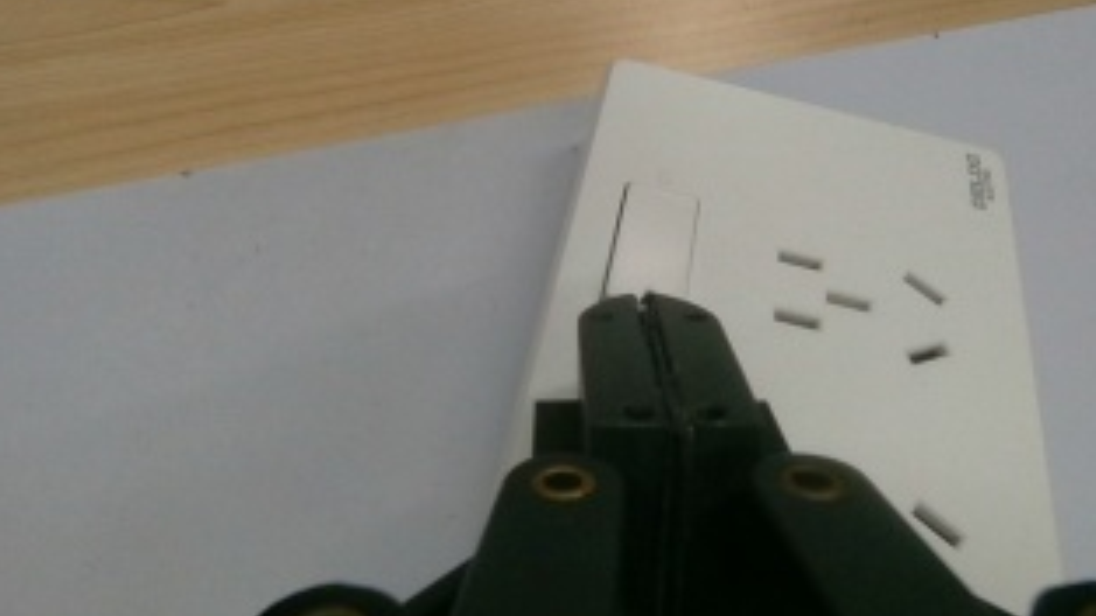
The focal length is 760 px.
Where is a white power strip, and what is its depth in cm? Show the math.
Location: (789, 211)
Edges: (562, 258), (1034, 391)
Apparent size = √((1034 − 562)² + (391 − 258)²) = 490 px
Actual size ≈ 8.4 cm
Depth = focal length × actual size / apparent size = 760 × 8.4 / 490 = 13.0 cm
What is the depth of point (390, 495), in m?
0.131
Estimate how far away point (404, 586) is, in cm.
12.4
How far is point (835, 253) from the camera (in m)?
0.138
